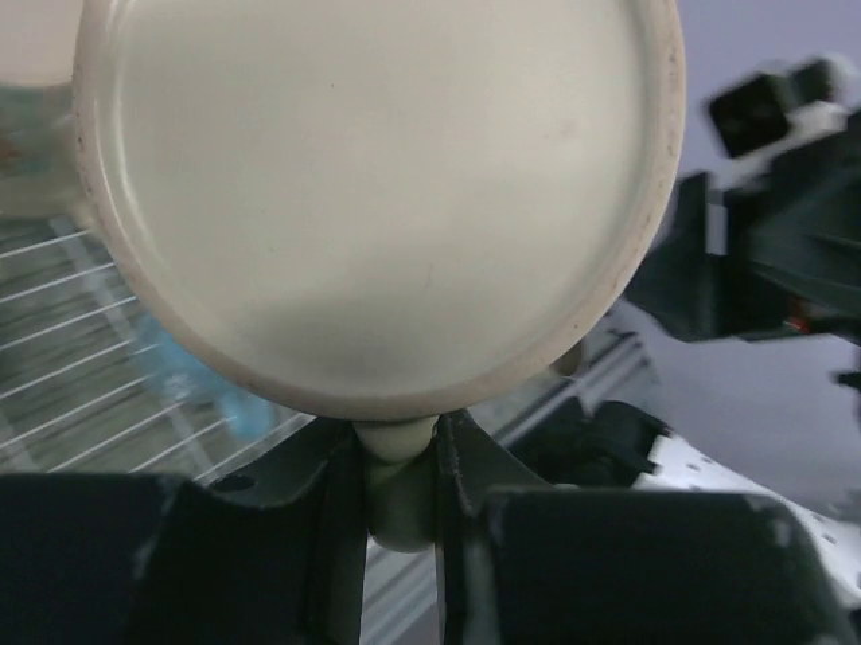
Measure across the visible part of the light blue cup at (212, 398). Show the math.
Real size ≈ 12.1 cm
Edges: (140, 346), (264, 436)
Size in the image = √((264 − 140)² + (436 − 346)²) = 153 px
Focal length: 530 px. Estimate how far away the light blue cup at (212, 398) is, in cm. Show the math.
Depth = focal length × real size / size in the image = 530 × 12.1 / 153 = 41.9 cm
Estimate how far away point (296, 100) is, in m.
0.081
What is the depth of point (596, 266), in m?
0.091
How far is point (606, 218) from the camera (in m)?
0.090
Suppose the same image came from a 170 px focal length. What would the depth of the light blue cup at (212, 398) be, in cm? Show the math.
Depth = focal length × real size / size in the image = 170 × 12.1 / 153 = 13.4 cm
